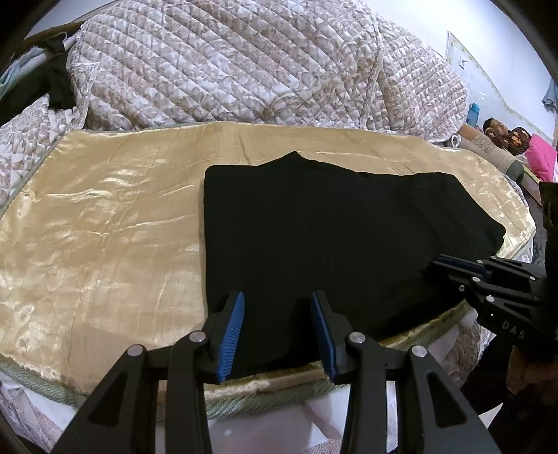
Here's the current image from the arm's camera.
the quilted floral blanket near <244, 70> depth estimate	15.1 inches
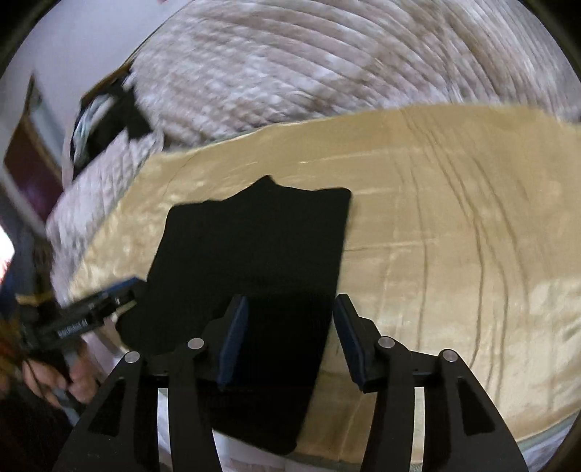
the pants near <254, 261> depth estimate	7.1 inches
